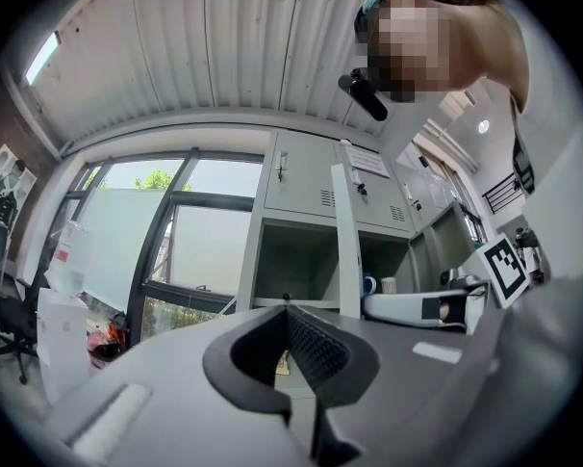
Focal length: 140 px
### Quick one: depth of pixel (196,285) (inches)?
40.4 in.

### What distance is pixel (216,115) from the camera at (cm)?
115.4 cm.

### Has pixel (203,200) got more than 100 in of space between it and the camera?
No.

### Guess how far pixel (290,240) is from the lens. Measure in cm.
48.5 cm.

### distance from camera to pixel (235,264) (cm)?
112.9 cm.

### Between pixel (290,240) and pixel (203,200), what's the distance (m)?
1.116 m.

